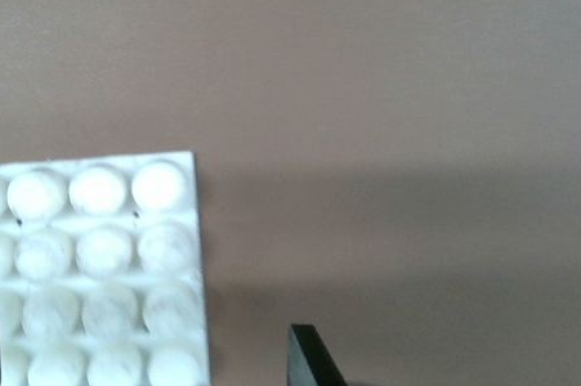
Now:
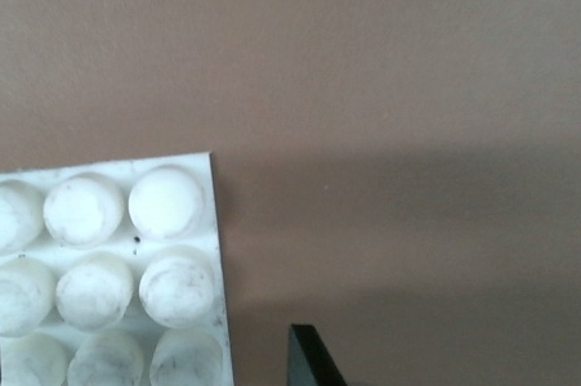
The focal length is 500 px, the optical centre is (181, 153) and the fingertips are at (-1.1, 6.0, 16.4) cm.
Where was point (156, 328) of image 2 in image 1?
[149, 278]
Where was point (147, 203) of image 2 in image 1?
[145, 187]
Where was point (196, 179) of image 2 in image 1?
[182, 170]
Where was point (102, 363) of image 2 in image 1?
[108, 303]
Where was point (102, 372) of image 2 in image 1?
[108, 310]
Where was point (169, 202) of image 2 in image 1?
[161, 186]
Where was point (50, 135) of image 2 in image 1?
[72, 134]
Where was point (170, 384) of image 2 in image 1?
[158, 319]
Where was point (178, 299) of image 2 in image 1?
[166, 257]
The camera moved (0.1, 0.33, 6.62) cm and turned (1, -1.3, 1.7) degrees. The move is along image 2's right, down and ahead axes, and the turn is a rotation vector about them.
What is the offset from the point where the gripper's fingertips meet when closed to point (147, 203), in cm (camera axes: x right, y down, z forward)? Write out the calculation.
Match in image 1: (145, 187)
Lens distortion: small, but there's too little parallax to triangulate reliably
Depth by eye ~ 17.8 cm
Right of the camera = (x - centre x) * depth / focal length = (147 - 181) * 17.8 / 500 = -1.2 cm
Down from the camera = (y - centre y) * depth / focal length = (203 - 153) * 17.8 / 500 = 1.8 cm
Offset = (right, down, depth) - fingertips = (-1.2, 1.8, 17.8) - (-1.1, 6.0, 16.4) = (-0.1, -4.2, 1.4) cm
Between the fingers? no
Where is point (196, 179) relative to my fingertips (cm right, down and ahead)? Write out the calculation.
Match in image 1: (182, 170)
Lens distortion: small
Without the rotation = (182, 170) rotated by (-1, 1.3, -1.7) degrees = (194, 179)
Disparity in x = 194 - 196 = -2 px, too small to triangulate
Depth by eye ~ 18.2 cm
Right of the camera = (x - centre x) * depth / focal length = (196 - 181) * 18.2 / 500 = 0.5 cm
Down from the camera = (y - centre y) * depth / focal length = (179 - 153) * 18.2 / 500 = 0.9 cm
Offset = (right, down, depth) - fingertips = (0.5, 0.9, 18.2) - (-1.1, 6.0, 16.4) = (1.6, -5.1, 1.8) cm
Between the fingers? no
